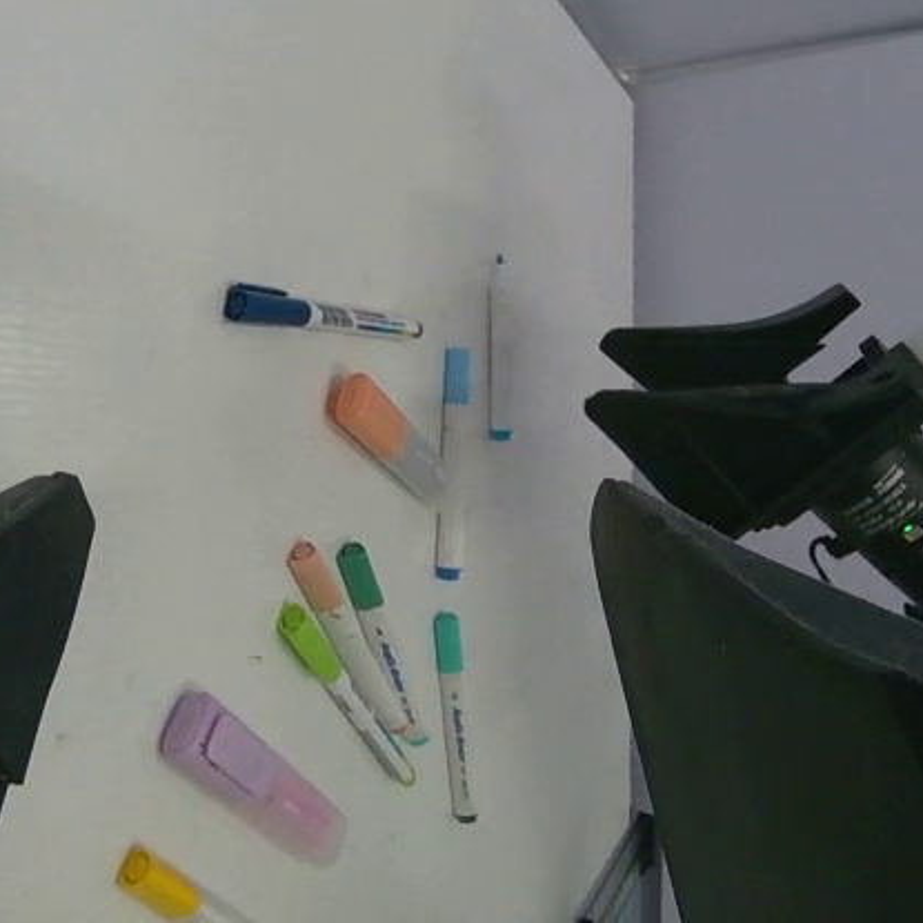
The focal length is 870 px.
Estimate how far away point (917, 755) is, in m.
0.061
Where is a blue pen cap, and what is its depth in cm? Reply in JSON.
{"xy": [261, 305], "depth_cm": 30.8}
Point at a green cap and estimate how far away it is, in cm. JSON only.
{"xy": [361, 583], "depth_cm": 37.4}
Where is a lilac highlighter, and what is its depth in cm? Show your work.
Position in the image: (207, 743)
Edges: (232, 807), (277, 755)
Size in pixels = sqrt((277 - 232)^2 + (807 - 755)^2) = 69 px
Actual size: about 2.3 cm
Distance from the camera = focal length * actual size / size in pixels = 870 * 2.3 / 69 = 29.0 cm
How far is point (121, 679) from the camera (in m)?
0.262
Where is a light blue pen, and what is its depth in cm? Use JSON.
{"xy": [445, 623], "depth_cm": 45.1}
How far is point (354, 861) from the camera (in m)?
0.381
